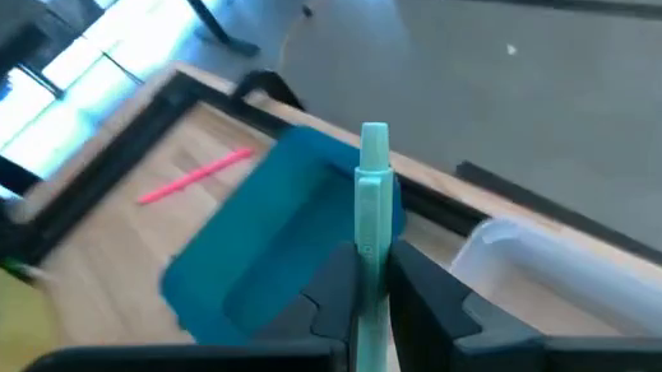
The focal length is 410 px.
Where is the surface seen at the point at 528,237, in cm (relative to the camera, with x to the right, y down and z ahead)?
(11.9, 3.1, 24.5)

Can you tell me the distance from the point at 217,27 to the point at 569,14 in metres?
1.95

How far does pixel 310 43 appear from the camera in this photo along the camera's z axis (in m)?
2.26

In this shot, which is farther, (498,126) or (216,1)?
(216,1)

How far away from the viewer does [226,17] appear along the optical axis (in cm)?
286.1

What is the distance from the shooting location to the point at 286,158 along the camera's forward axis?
1.266 ft

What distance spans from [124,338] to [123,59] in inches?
129.86

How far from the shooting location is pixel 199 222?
0.46 m

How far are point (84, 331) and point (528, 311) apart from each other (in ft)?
1.41

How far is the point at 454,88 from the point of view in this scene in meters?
1.64

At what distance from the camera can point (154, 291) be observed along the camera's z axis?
1.398 feet

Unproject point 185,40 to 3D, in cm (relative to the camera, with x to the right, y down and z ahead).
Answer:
(-102.5, -103.0, 292.1)

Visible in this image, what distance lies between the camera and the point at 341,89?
76.00 inches

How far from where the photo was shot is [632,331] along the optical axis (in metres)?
0.23

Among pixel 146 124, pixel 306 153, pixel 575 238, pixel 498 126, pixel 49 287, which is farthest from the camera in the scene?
pixel 498 126

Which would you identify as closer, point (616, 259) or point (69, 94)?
point (616, 259)

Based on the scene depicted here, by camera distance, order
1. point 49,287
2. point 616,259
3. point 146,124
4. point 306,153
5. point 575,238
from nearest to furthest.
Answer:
point 616,259
point 575,238
point 306,153
point 49,287
point 146,124

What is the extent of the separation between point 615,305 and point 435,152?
131.5cm

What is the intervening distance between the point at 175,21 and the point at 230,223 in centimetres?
328.5

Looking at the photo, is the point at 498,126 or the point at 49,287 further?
the point at 498,126

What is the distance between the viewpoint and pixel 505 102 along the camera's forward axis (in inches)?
58.94

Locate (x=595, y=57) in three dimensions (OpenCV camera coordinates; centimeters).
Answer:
(93.3, -45.3, 143.4)

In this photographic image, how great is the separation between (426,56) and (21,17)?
1.46 m
